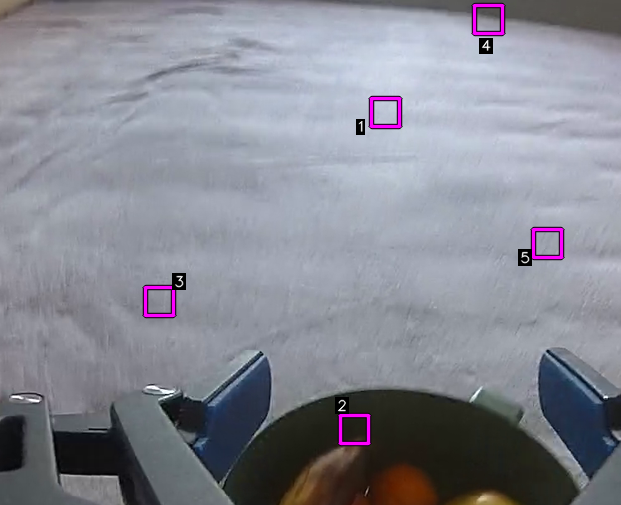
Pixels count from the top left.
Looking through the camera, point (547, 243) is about sixty-two centimetres away.
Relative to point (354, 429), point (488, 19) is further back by one hundred seventeen centimetres.
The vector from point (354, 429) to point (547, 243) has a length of thirty-seven centimetres.
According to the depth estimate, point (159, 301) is fifty-three centimetres from the camera.
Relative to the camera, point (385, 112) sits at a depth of ninety-three centimetres.
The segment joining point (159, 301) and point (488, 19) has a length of one hundred thirty-four centimetres.
